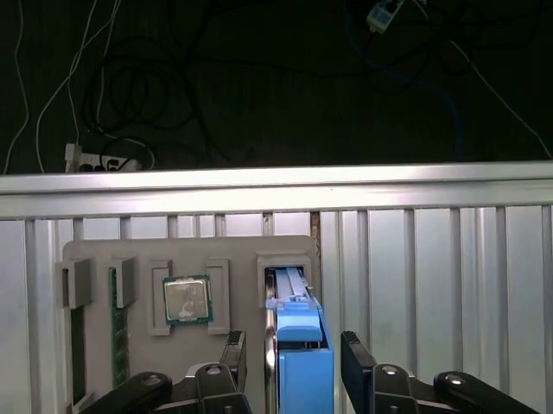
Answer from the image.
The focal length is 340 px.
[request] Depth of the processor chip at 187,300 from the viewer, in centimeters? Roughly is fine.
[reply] 27 cm
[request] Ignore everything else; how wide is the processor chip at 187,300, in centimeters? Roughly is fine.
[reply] 4 cm
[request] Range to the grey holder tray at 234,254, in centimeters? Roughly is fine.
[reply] 28 cm
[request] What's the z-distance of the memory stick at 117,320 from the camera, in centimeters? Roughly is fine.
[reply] 26 cm
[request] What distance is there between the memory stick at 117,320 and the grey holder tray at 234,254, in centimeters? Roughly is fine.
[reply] 10 cm
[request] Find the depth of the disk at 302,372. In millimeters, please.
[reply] 128 mm
